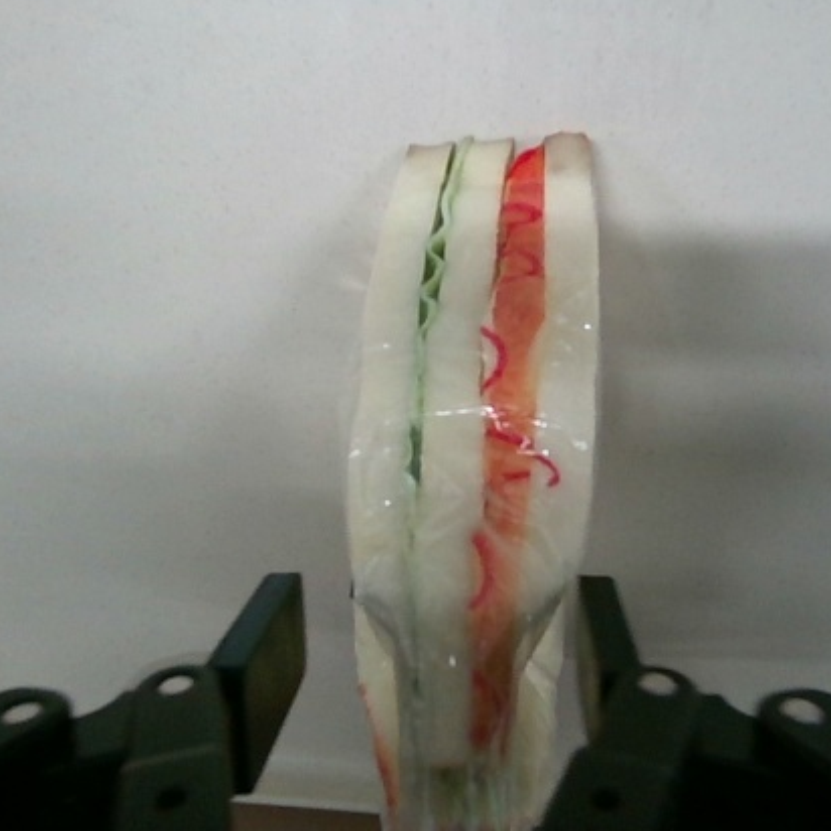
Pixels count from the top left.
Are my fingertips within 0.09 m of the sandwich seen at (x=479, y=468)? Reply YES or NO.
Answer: YES
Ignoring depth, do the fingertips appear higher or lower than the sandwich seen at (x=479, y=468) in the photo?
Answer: lower
